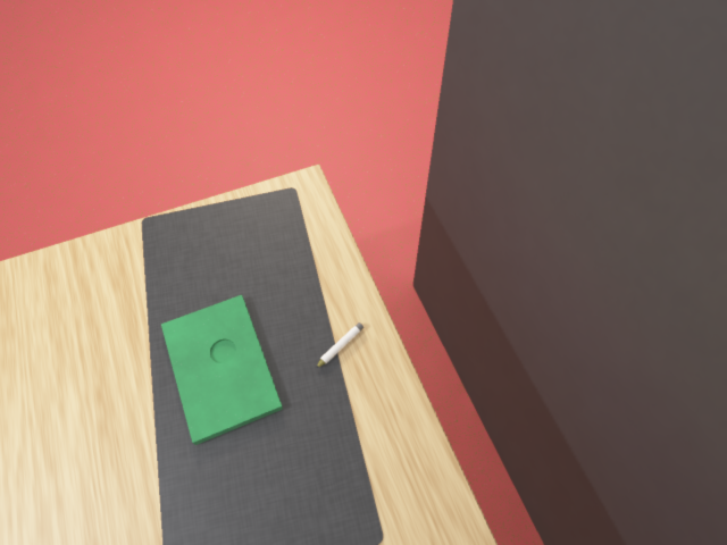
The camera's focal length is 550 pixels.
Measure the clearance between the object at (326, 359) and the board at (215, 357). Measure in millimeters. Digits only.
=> 65
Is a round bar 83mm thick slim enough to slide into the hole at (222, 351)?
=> No.
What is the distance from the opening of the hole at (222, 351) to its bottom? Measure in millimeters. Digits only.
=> 5
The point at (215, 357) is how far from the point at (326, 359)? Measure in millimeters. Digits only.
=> 166
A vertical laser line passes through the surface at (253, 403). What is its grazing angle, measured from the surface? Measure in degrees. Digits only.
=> 90
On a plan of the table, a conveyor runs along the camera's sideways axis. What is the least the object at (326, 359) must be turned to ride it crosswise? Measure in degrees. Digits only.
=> 45
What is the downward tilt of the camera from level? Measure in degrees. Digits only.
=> 60
